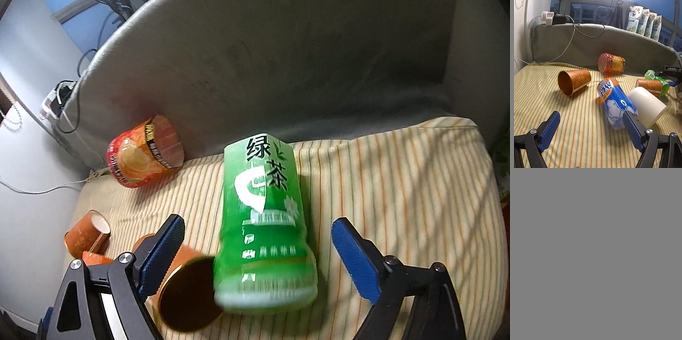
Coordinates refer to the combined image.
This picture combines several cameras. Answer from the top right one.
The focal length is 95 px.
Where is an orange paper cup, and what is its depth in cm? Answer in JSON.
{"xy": [573, 82], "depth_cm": 23.1}
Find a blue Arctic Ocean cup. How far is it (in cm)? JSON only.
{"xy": [616, 102], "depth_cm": 18.0}
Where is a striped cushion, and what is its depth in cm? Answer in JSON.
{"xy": [531, 107], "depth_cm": 20.8}
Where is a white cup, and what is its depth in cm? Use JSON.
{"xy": [646, 105], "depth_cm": 17.8}
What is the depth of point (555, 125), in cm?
9.7
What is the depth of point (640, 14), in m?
0.404
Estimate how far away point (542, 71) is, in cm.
35.4
